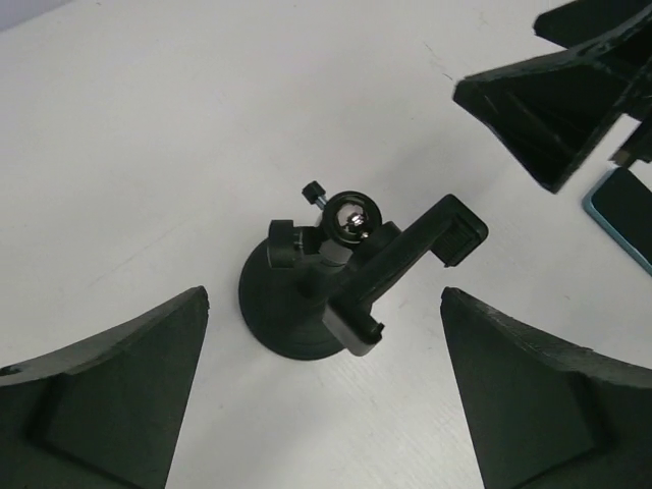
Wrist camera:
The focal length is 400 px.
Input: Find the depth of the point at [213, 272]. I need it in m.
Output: Maybe 0.334 metres.
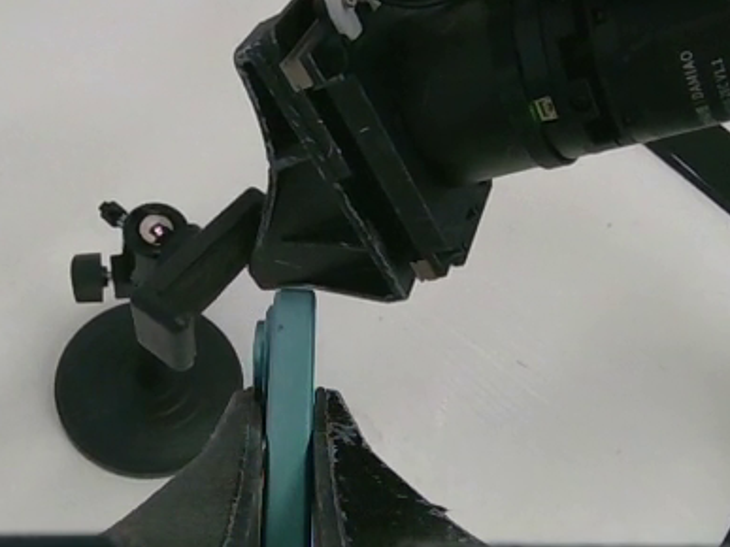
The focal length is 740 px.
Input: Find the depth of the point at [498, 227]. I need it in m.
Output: Maybe 0.573 metres.
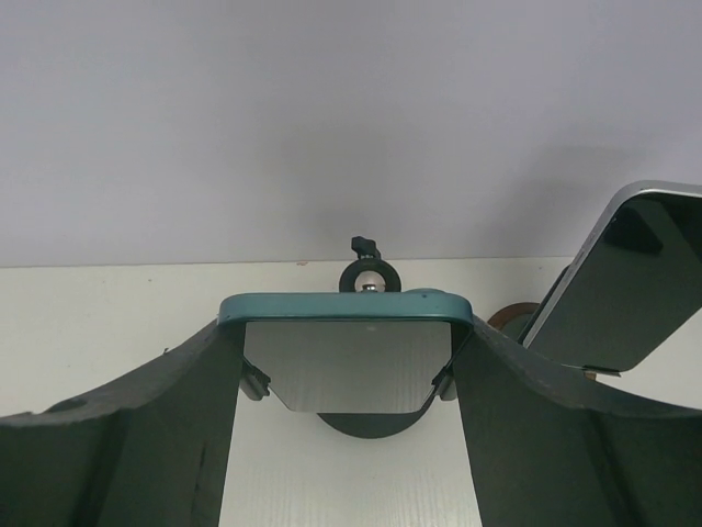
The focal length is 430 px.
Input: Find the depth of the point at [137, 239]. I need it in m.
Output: Maybe 0.350 metres.
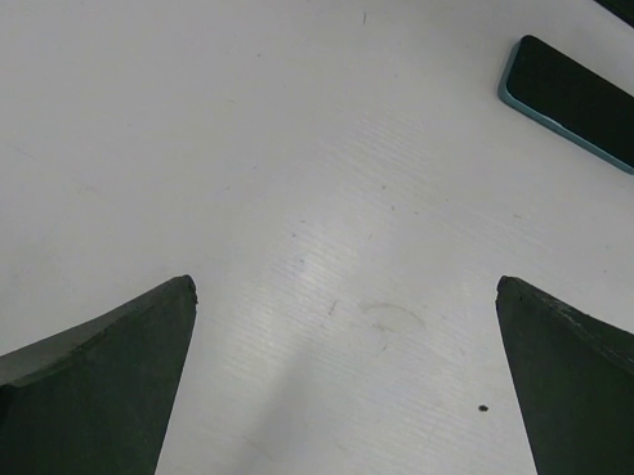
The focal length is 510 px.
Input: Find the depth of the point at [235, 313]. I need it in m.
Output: Maybe 0.322 metres.
